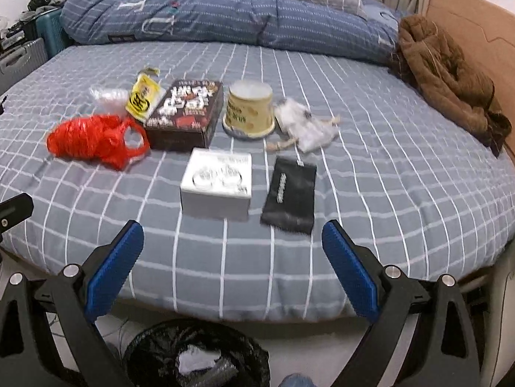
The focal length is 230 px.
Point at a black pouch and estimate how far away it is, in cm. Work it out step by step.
Position in the image: (290, 196)
Opposite edges: (268, 189), (314, 202)
Apparent size = √((314 − 268)² + (202 − 189)²) = 48 px
Physical size ≈ 5.9 cm
Distance from the camera = focal length × physical size ÷ apparent size = 230 × 5.9 ÷ 48 = 28.3 cm
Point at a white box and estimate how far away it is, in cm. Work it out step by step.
Position in the image: (216, 184)
Opposite edges: (181, 181), (252, 187)
Apparent size = √((252 − 181)² + (187 − 181)²) = 71 px
Physical size ≈ 7.1 cm
Distance from the camera = focal length × physical size ÷ apparent size = 230 × 7.1 ÷ 71 = 23.0 cm
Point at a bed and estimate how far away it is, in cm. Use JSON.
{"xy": [377, 179], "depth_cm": 30.4}
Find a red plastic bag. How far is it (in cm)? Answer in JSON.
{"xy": [96, 138], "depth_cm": 27.2}
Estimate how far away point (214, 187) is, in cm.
22.2
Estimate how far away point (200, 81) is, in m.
0.394
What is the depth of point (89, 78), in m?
0.548
